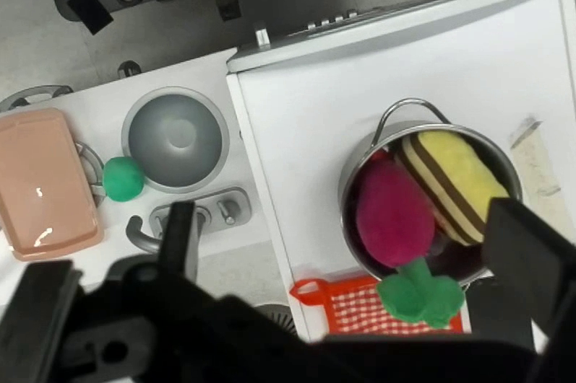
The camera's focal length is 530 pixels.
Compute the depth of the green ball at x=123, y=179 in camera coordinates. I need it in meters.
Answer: 0.769 m
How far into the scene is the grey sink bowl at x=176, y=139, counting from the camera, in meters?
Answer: 0.838 m
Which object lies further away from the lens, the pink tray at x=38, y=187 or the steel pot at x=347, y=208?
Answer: the pink tray
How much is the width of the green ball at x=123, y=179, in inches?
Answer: 2.4 in
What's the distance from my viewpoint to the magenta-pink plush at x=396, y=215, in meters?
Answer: 0.338 m
